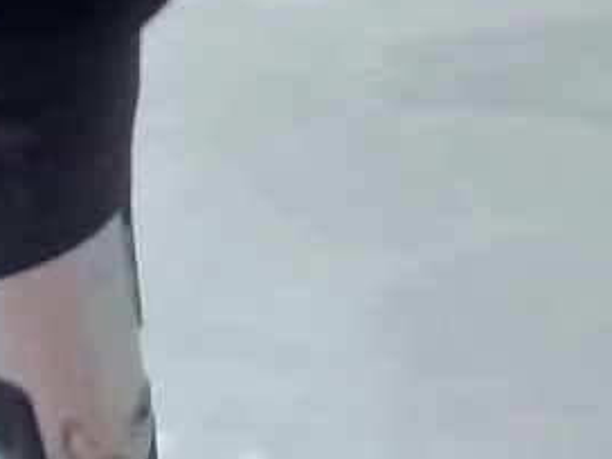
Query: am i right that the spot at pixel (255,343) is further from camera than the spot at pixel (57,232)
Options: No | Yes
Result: Yes
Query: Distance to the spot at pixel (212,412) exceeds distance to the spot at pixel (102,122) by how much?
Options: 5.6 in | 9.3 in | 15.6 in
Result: 5.6 in
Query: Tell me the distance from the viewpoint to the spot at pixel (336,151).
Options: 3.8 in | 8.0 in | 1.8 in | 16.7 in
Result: 8.0 in
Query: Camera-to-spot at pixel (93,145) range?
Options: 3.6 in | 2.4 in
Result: 2.4 in
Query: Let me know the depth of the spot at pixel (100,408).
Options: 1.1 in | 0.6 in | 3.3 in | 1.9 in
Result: 3.3 in
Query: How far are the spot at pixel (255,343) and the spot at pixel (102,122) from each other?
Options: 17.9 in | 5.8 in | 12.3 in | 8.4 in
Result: 5.8 in
